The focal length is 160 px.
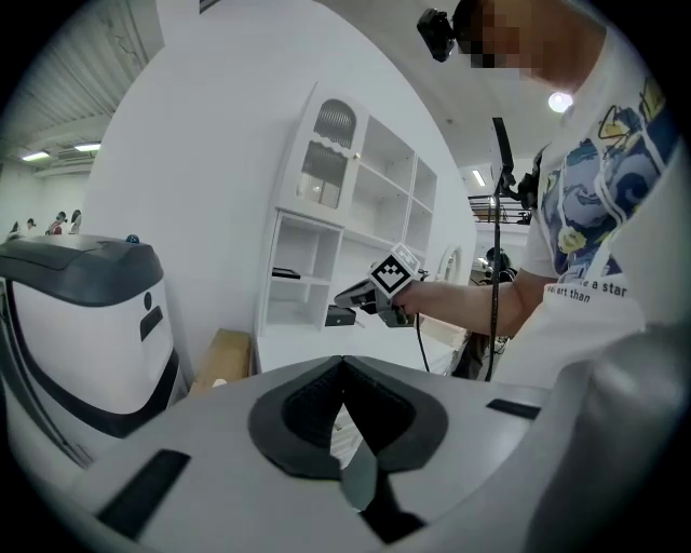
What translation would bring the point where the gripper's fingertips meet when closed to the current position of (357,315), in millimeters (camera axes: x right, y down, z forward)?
(86, 216, 983)

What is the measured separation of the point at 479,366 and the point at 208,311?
240.9 cm

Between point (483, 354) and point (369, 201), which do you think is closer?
point (369, 201)

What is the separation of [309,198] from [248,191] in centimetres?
33.4

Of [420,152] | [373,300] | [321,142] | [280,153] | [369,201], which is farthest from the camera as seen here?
[420,152]

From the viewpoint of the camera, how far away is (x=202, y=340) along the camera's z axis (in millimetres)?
658

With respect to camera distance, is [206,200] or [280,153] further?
[280,153]

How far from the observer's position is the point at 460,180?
1678mm

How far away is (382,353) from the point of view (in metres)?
0.67

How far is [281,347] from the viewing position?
0.56 meters

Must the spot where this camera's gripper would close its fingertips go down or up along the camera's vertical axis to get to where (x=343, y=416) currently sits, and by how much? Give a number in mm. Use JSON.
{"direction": "down", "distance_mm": 378}

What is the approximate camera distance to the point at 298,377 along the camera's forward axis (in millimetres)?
77

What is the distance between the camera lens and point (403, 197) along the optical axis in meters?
0.89

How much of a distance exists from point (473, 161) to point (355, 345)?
233.32 inches

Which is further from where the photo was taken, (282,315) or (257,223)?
(282,315)

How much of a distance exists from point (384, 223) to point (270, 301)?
82.1cm

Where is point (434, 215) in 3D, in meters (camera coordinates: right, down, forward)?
(0.639, -0.433, 1.029)

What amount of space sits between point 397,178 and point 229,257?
106.8 cm

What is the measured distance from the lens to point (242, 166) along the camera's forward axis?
61.0 cm

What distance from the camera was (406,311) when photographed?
31.1 cm

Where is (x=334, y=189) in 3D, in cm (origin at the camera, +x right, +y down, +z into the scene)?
(-4.1, -36.0, 62.5)

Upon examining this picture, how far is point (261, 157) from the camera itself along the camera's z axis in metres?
0.64

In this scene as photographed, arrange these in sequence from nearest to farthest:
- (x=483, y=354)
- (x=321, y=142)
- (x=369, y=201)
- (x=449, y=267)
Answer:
(x=321, y=142) → (x=369, y=201) → (x=483, y=354) → (x=449, y=267)

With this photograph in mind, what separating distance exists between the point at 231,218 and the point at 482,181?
6.45 meters

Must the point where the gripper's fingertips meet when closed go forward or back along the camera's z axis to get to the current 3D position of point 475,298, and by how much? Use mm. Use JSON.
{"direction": "forward", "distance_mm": 142}

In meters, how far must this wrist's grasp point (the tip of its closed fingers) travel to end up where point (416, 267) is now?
0.22

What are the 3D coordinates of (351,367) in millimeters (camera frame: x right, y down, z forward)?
(5, 57, 95)
